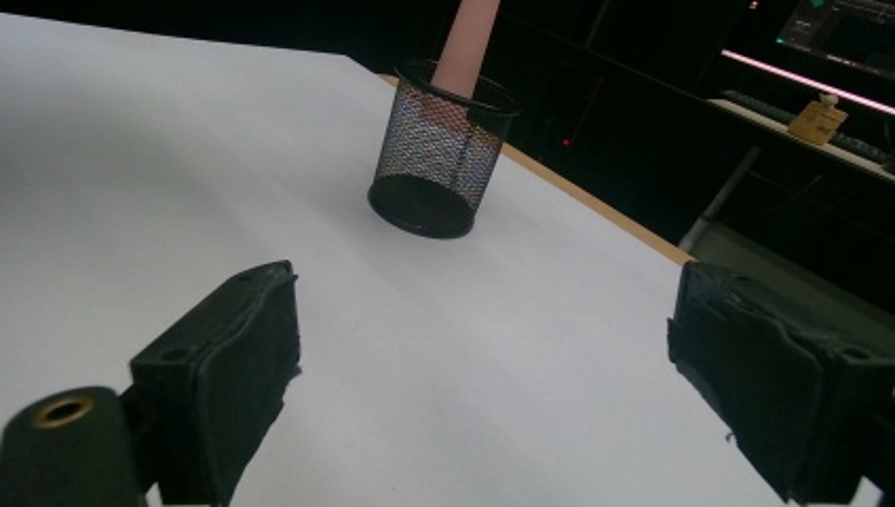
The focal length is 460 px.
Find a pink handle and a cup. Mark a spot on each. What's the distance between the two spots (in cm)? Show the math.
Pink handle: pixel (465, 49), depth: about 28.2 cm
Cup: pixel (440, 159), depth: about 29.4 cm
Difference across the image: about 6.7 cm
Depth difference = 29.4 - 28.2 = 1.2 cm
Distance = sqrt(difference across the image^2 + depth difference^2) = sqrt(6.7^2 + 1.2^2) = 6.8 cm
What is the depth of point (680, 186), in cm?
158.7
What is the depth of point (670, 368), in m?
0.284
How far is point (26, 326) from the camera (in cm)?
17.5
